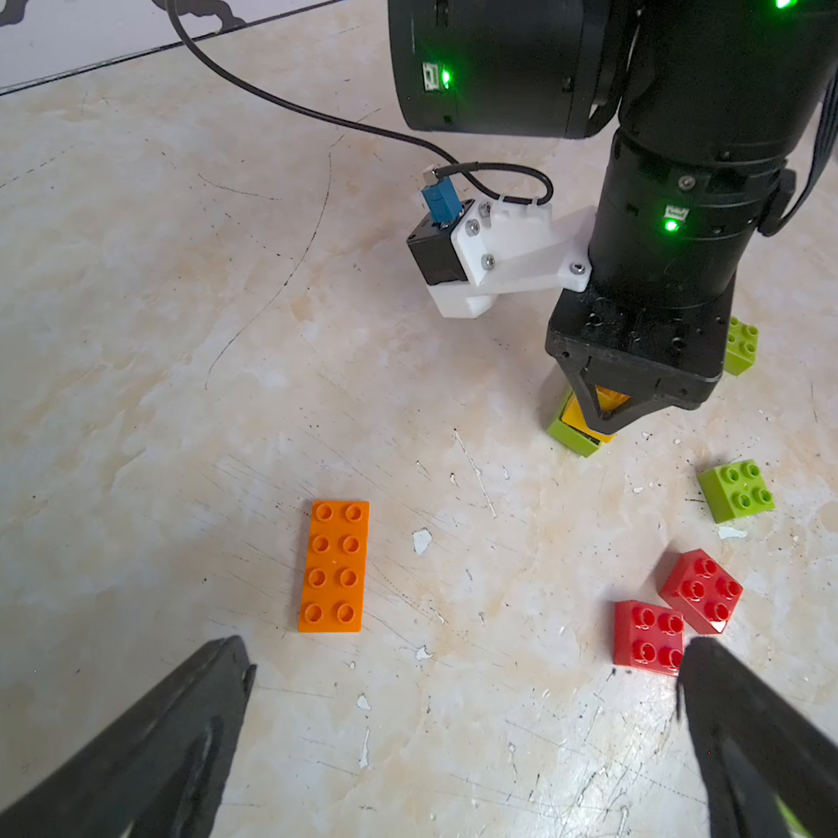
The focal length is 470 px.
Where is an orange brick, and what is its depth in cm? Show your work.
Position in the image: (340, 519)
Opposite edges: (306, 564), (365, 569)
Size in pixels = sqrt((365 - 306)^2 + (569 - 564)^2) = 59 px
True size: about 3.1 cm
Distance = focal length * true size / size in pixels = 470 * 3.1 / 59 = 24.7 cm
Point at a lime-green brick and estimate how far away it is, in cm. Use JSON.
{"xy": [736, 490], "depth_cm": 30.0}
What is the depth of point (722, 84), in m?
0.127
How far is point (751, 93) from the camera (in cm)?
12.5
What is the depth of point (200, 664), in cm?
8.4
